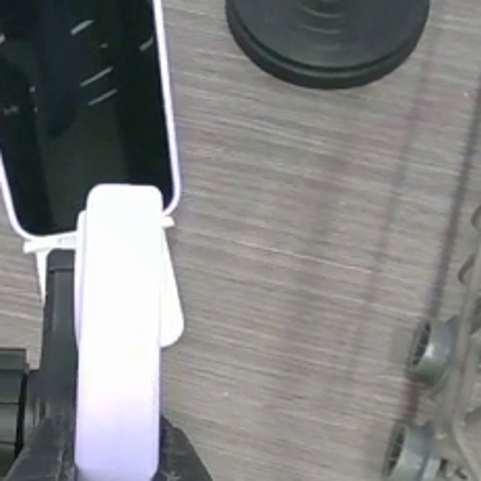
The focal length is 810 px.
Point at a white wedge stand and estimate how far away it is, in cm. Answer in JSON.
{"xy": [120, 228], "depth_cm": 12.2}
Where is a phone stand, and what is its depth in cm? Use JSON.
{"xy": [323, 21], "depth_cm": 43.3}
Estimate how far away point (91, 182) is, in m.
0.34
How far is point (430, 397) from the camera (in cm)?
38.3
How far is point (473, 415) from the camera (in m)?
0.34
